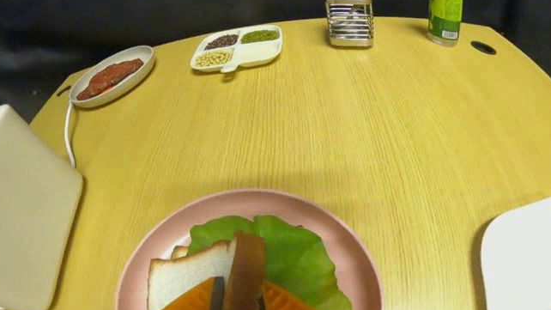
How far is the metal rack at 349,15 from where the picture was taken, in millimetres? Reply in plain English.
The distance from the camera to the metal rack at 349,15 is 380 millimetres.

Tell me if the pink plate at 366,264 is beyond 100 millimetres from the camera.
Yes.

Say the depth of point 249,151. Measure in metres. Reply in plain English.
The camera is separated from point 249,151 by 0.297 metres.

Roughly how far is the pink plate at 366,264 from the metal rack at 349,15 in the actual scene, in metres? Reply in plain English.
Taking depth into account, the pink plate at 366,264 and the metal rack at 349,15 are 0.396 metres apart.

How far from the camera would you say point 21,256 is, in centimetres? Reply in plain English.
The camera is separated from point 21,256 by 15.9 centimetres.

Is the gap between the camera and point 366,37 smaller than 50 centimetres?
Yes.

